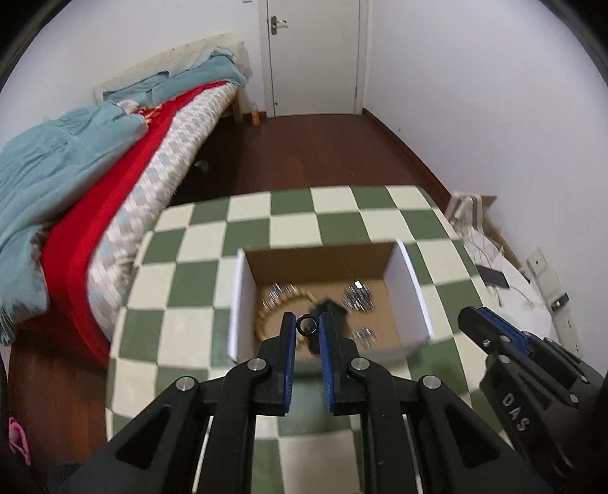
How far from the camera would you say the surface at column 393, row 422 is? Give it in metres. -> 0.045 m.
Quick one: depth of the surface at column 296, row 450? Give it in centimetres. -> 17.6 cm.
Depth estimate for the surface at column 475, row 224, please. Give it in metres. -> 0.705 m.
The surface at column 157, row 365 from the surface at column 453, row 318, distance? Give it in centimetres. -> 39.2 cm.
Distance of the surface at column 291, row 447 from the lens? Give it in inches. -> 7.0 in.
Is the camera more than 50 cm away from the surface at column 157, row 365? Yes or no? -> No.
